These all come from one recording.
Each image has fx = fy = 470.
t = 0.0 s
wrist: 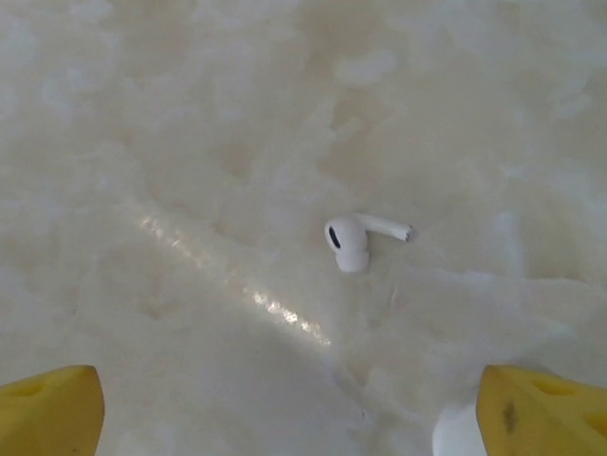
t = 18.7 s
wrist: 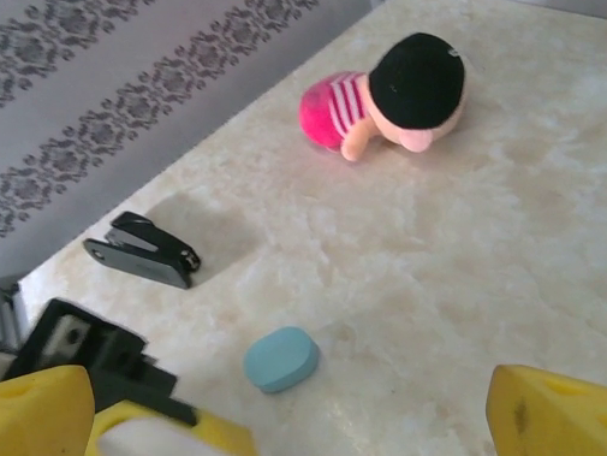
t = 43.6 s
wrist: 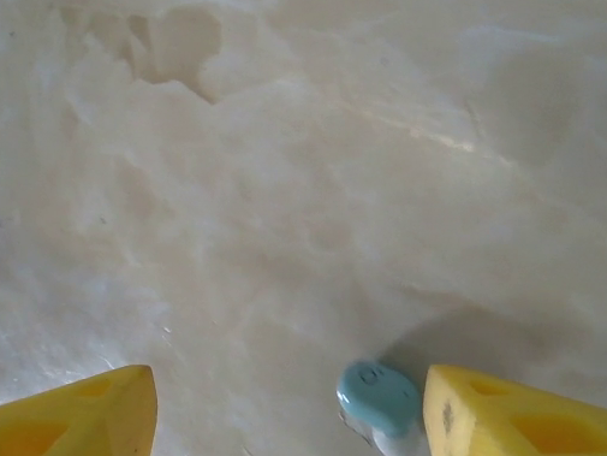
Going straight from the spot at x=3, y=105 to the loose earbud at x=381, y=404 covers 19.2 cm.
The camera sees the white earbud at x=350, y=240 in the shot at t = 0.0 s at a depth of 18.5 cm.
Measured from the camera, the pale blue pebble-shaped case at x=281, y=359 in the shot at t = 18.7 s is 37.6 cm away.
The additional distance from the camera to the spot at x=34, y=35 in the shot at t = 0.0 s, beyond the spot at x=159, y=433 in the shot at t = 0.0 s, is 3.3 cm.
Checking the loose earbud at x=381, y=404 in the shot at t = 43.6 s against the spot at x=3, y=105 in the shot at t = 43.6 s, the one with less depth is the loose earbud at x=381, y=404 in the shot at t = 43.6 s.
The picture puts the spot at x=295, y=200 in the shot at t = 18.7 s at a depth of 51.3 cm.
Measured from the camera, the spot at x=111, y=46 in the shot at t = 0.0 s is 21.5 cm away.
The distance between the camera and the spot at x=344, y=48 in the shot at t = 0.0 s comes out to 20.2 cm.
